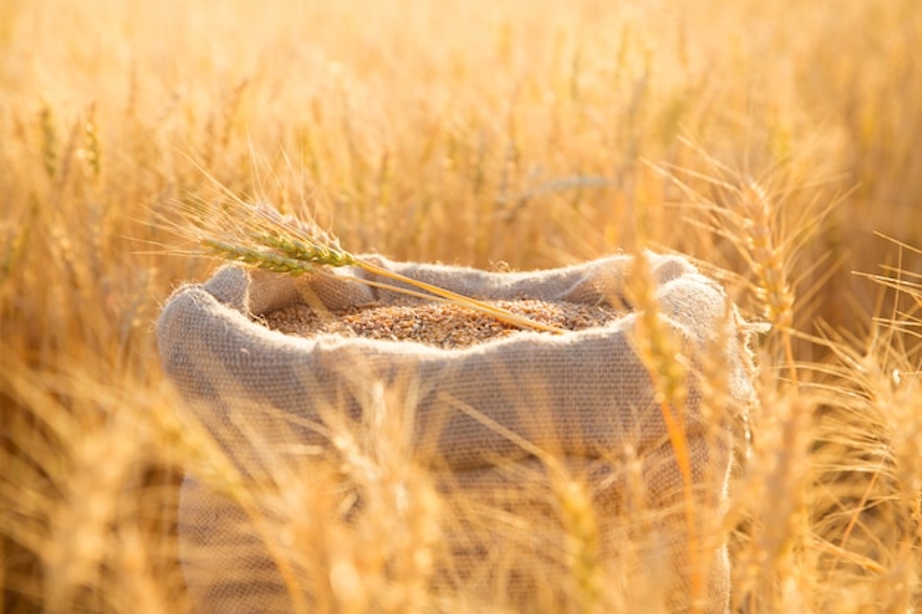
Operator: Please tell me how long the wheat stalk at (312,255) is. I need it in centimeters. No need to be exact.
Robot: Approx. 28 centimetres
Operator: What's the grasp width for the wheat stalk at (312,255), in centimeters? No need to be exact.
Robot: Approx. 3 centimetres
